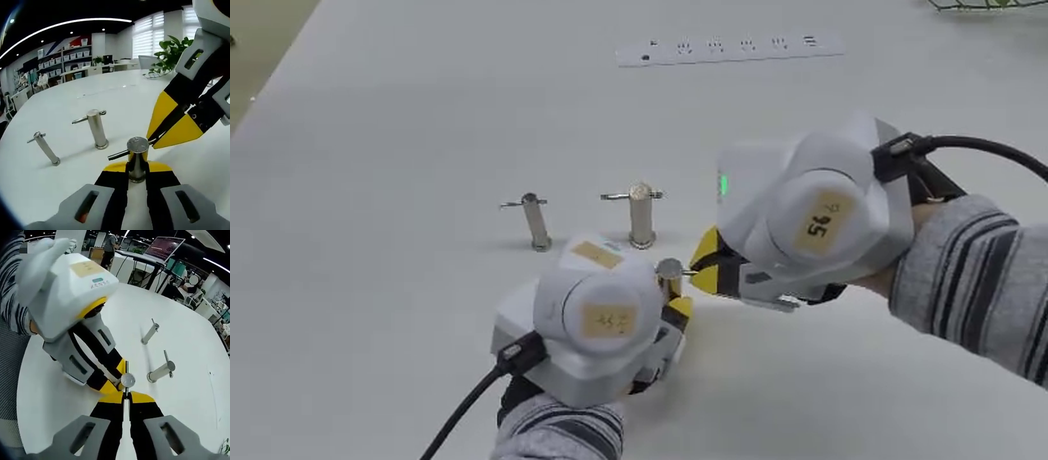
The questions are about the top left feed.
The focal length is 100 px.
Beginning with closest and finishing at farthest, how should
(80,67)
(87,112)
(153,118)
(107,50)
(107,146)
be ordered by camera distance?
(153,118), (107,146), (87,112), (80,67), (107,50)

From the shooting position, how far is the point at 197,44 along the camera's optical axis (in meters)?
0.052

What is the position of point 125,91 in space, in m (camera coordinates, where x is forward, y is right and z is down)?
(0.411, 0.043, -0.098)

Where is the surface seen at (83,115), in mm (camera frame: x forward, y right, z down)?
(274, -90, 0)

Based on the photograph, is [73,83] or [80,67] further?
[80,67]

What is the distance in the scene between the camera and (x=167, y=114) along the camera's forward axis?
75 millimetres

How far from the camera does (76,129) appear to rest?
0.219 metres

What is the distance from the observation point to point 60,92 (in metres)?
0.543

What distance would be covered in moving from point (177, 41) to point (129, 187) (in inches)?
33.80

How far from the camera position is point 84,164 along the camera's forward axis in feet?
0.457

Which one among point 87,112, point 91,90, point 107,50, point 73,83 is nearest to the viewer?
point 87,112

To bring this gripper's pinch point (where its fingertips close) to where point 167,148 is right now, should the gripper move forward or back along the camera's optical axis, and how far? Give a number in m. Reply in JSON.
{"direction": "forward", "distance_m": 0.033}

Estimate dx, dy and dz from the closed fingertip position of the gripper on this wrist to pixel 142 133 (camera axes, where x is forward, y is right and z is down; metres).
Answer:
(0.074, 0.027, -0.025)

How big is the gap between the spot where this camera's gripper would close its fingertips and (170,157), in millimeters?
60

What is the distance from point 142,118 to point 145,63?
1232 mm

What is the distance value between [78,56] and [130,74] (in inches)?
174.68

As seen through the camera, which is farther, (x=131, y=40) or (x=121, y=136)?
(x=131, y=40)

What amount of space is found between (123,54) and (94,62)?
7.453 feet

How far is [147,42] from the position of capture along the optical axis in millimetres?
2833

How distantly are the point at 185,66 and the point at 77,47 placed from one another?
17.408 feet

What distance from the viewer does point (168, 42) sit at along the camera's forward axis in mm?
528

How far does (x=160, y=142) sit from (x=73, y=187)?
130mm

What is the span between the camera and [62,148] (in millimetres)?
173

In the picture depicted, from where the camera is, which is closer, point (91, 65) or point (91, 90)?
point (91, 90)

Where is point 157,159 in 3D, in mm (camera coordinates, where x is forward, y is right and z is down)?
(131, 62, 67)

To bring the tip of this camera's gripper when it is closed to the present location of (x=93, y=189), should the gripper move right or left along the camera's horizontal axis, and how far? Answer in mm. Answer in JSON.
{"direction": "left", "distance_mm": 43}

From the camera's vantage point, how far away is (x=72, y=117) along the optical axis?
0.272 meters
